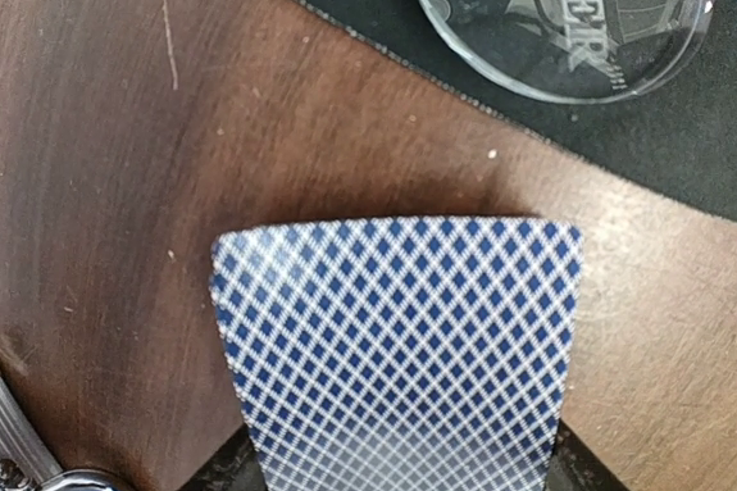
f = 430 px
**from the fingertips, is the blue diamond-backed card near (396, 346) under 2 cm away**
Nope.

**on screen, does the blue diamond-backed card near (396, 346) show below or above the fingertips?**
Above.

